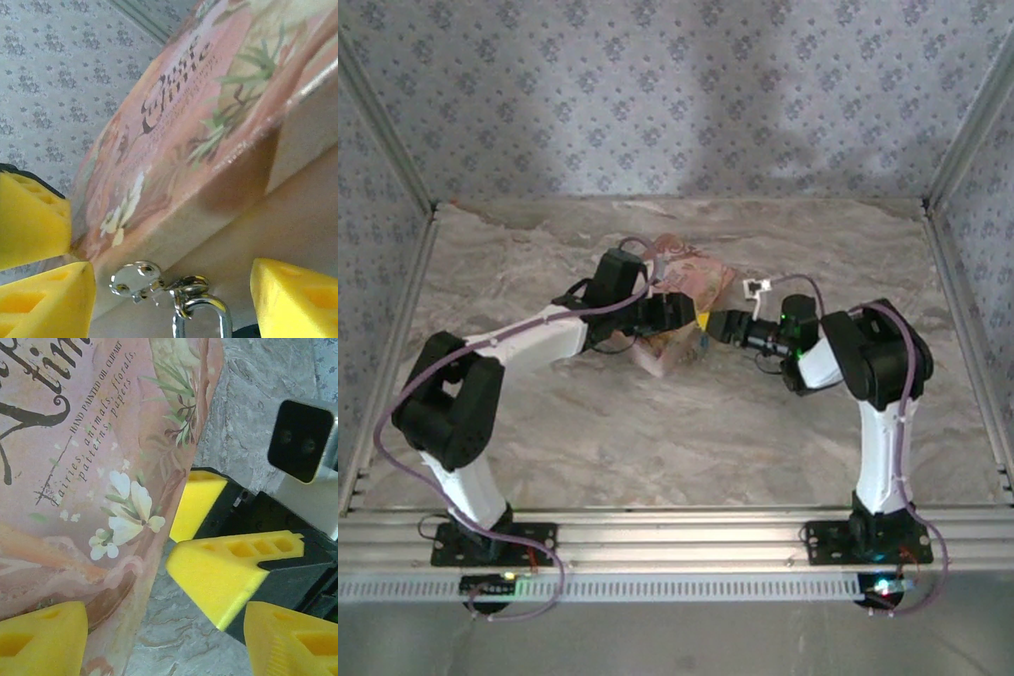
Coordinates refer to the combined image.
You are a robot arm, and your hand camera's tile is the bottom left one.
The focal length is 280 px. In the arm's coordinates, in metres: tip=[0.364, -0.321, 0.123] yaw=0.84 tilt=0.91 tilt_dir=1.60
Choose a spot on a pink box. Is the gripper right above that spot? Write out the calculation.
Pink box: at (20, 554)
Going straight down, the gripper lands at: (122, 606)
Error right in the image ≈ -0.039 m
Error up in the image ≈ 0.021 m
Image right, in the arm's axes = (cos(yaw), sin(yaw)) = (cos(0.84), sin(0.84)) = (0.667, 0.745)
Image up, in the arm's axes = (-sin(yaw), cos(yaw)) = (-0.745, 0.667)
Move = error right × image right + error up × image up = -0.039 × (0.667, 0.745) + 0.021 × (-0.745, 0.667) = (-0.042, -0.015) m
Target = tip + move = (0.364, -0.321) + (-0.042, -0.015) = (0.322, -0.336) m
Distance to move = √((-0.042)² + (-0.015)²) = 0.045 m
Lined up (within 0.02 m)? 0.045 ≥ 0.02, so no
